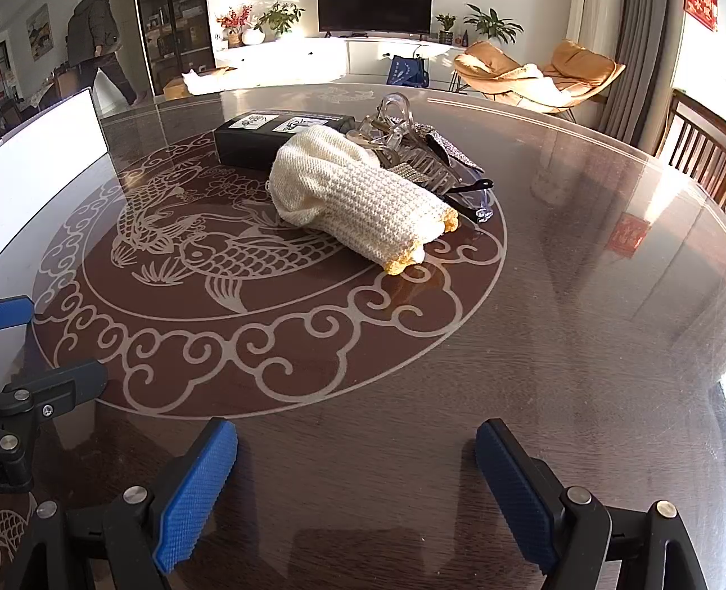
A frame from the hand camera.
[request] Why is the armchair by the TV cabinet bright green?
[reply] It isn't green; it's tan-orange.
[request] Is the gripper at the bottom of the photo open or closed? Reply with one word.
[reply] Open
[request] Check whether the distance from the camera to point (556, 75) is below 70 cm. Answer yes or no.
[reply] No
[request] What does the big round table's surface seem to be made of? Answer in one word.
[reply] Wood
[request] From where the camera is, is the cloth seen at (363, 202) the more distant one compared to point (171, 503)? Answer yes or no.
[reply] Yes
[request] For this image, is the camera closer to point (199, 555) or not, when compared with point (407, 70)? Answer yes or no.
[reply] Yes
